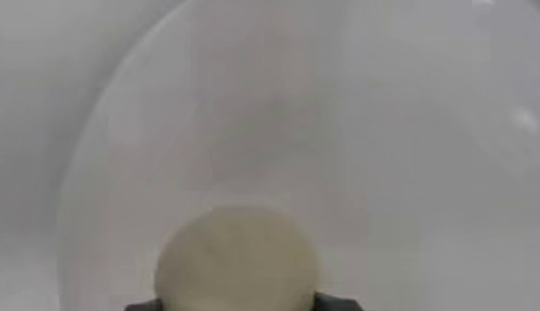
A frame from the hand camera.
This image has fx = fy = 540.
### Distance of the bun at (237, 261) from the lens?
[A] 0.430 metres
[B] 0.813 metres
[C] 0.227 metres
[C]

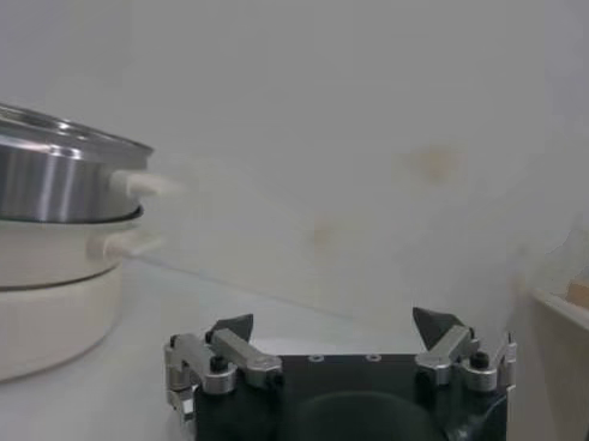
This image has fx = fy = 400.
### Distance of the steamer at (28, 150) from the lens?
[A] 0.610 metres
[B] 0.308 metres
[B]

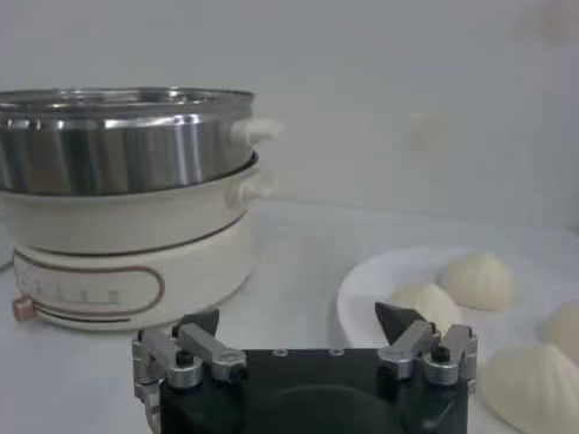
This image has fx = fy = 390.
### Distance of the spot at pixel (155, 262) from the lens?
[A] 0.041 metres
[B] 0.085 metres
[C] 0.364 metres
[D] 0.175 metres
[C]

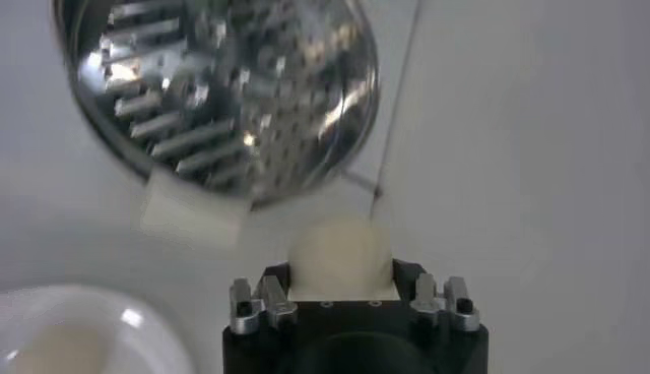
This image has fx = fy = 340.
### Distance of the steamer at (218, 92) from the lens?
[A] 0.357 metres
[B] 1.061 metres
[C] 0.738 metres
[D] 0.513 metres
[A]

